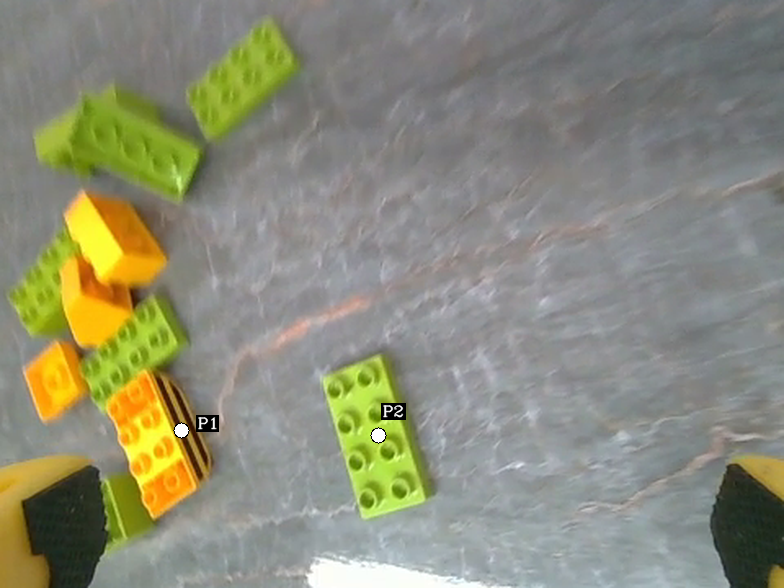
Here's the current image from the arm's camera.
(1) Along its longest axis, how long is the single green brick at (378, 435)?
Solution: 6.4 cm
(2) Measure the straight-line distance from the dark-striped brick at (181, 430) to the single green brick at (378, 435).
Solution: 10.7 cm
